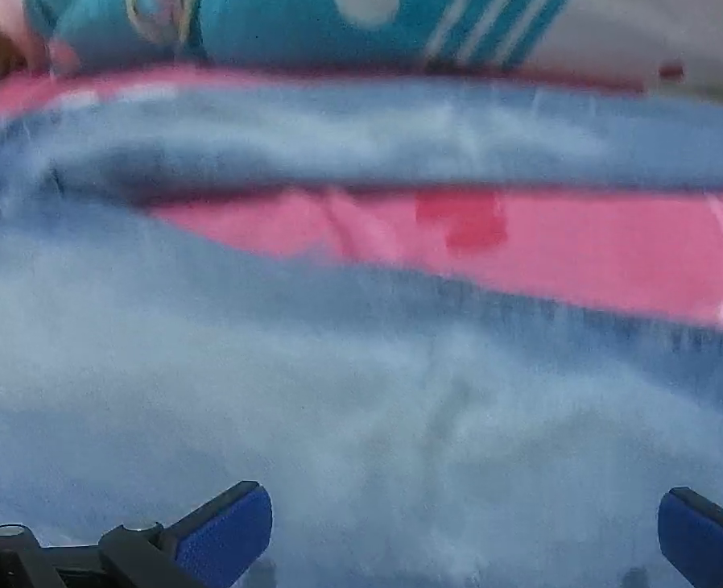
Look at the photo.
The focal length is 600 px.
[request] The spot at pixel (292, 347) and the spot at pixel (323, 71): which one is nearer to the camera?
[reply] Looks like the spot at pixel (292, 347).
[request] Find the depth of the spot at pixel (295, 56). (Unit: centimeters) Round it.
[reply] The depth is 53 cm.
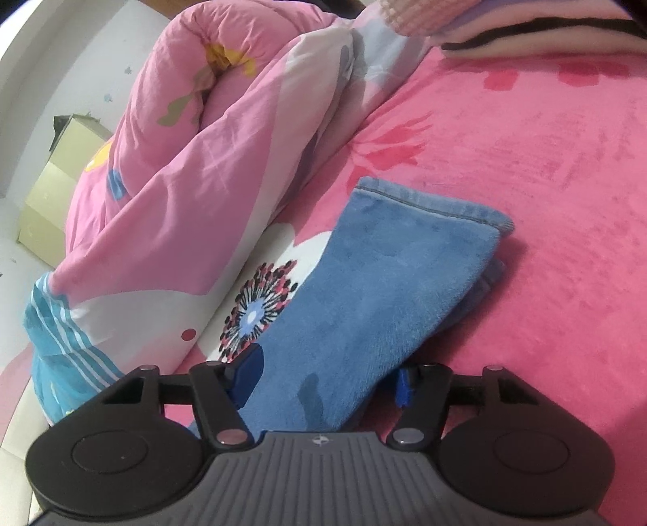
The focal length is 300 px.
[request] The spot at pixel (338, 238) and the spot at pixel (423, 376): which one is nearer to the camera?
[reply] Looks like the spot at pixel (423, 376).
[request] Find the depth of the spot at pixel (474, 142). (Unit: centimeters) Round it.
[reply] The depth is 18 cm.
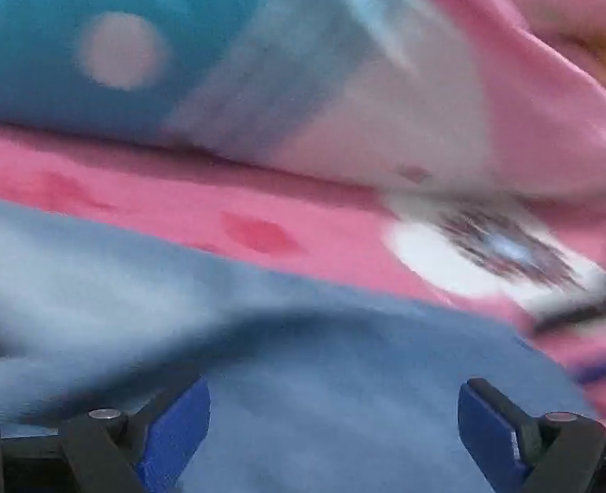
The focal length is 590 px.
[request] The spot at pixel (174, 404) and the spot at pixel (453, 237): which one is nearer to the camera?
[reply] Looks like the spot at pixel (174, 404).
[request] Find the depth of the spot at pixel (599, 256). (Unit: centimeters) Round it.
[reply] The depth is 54 cm.
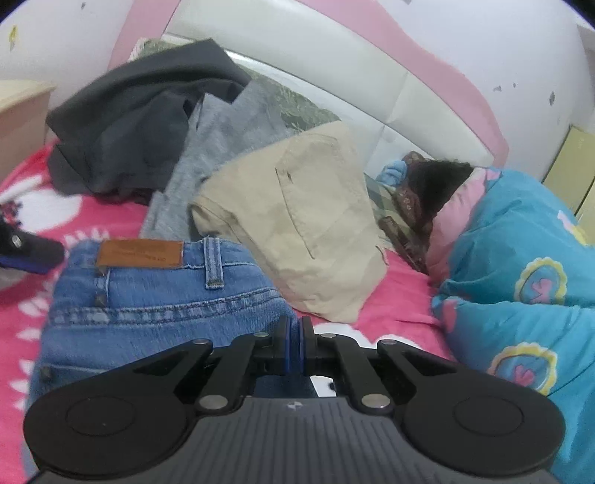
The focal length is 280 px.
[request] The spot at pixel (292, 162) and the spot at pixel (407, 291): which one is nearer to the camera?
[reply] Looks like the spot at pixel (292, 162).
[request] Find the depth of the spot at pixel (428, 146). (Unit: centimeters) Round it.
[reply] The depth is 78 cm.
